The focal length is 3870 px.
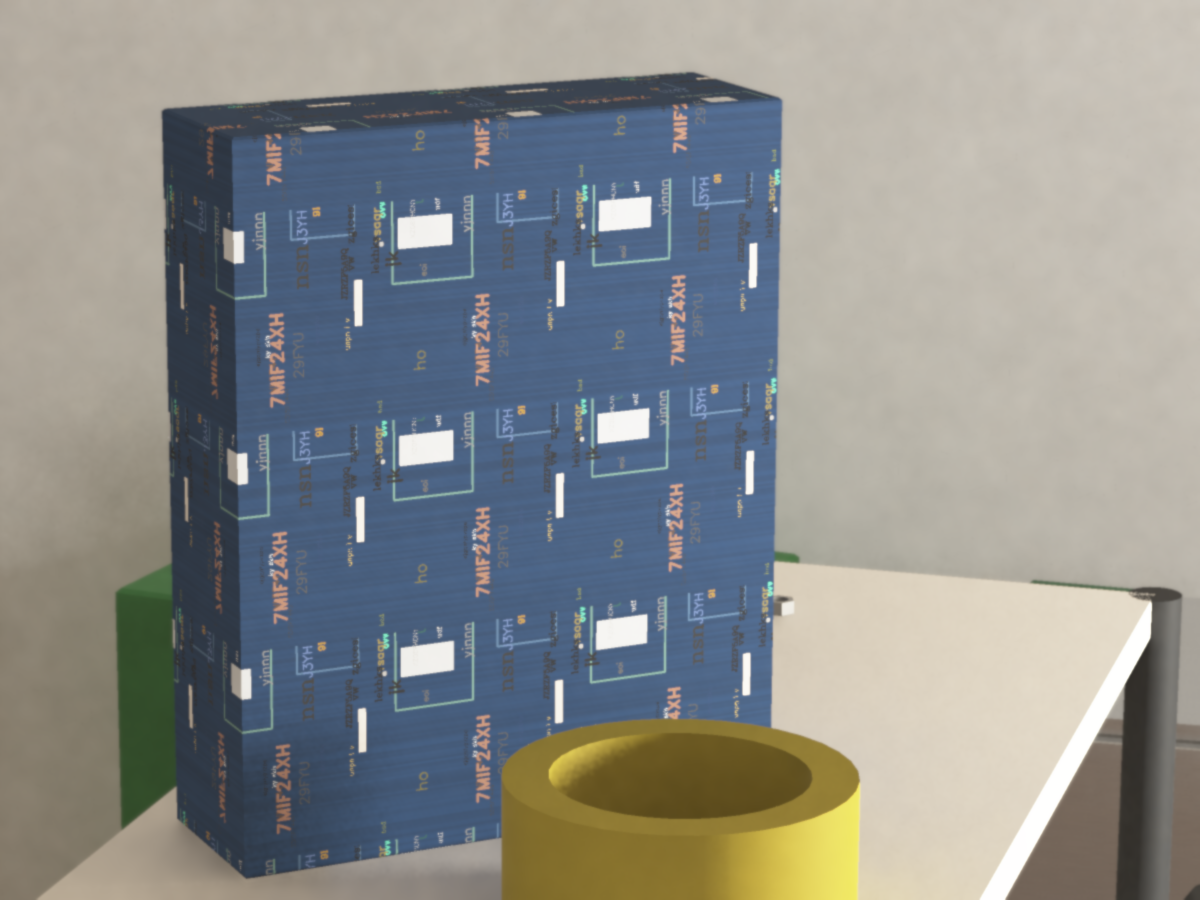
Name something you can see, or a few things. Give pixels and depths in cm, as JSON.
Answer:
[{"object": "nut", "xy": [783, 605], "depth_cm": 143.6}]

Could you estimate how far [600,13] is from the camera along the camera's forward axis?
3.765 meters

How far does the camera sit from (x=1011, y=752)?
128.5cm

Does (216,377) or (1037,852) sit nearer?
(216,377)

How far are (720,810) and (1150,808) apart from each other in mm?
369

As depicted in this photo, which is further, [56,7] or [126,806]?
[56,7]

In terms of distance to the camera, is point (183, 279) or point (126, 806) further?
point (126, 806)

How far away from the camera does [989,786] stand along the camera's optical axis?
125.2 cm

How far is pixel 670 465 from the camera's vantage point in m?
1.198

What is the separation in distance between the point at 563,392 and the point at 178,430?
11.8 cm

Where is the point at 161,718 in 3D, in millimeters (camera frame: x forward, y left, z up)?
(3578, 405, -248)

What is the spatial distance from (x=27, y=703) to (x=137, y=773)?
0.511 m

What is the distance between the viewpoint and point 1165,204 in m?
3.685

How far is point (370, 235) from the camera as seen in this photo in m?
1.135

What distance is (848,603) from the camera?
1.454m

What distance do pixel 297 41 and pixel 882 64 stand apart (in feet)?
1.923

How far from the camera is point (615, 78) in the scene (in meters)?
1.222

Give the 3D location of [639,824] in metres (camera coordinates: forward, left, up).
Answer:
(1.073, -0.011, -0.104)
